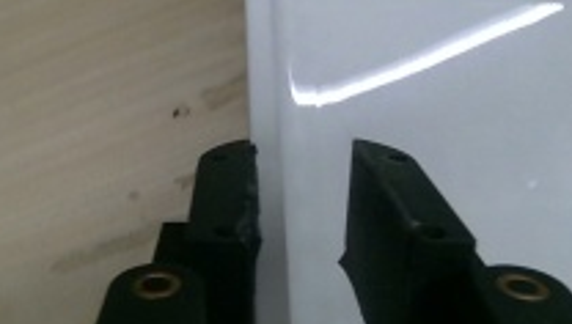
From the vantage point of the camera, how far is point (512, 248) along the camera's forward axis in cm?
18.3

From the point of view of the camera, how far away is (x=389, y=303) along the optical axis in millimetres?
85

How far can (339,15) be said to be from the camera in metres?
0.214

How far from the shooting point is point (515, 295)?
2.82 inches

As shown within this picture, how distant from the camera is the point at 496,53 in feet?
0.692

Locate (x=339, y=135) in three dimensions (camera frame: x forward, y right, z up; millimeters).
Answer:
(194, 17, 9)

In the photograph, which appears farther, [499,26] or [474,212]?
[499,26]

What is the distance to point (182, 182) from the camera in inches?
7.40

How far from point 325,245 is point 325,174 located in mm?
23

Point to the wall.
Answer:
(273, 166)

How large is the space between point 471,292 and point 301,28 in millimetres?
153

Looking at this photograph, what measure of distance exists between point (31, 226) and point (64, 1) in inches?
3.41

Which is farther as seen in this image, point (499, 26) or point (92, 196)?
point (499, 26)

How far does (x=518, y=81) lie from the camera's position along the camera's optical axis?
20.7cm

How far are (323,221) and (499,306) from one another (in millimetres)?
114

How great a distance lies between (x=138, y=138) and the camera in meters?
0.193

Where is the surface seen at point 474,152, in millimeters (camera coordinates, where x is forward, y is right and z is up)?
(195, 60, 3)

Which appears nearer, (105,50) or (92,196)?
(92,196)
